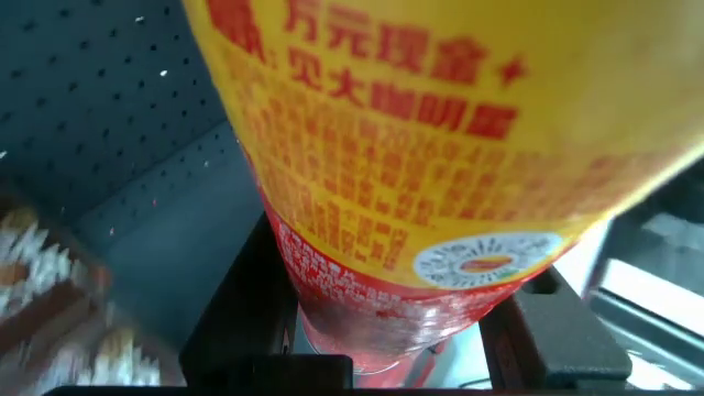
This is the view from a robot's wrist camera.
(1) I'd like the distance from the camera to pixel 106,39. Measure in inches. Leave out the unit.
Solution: 10.4
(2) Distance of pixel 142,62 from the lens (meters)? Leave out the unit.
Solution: 0.295
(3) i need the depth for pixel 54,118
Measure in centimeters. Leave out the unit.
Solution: 26.5
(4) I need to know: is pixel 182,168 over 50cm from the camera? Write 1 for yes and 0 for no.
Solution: 0
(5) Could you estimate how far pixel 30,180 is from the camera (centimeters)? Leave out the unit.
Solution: 27.3
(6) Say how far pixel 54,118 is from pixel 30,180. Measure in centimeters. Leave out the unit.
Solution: 5.4
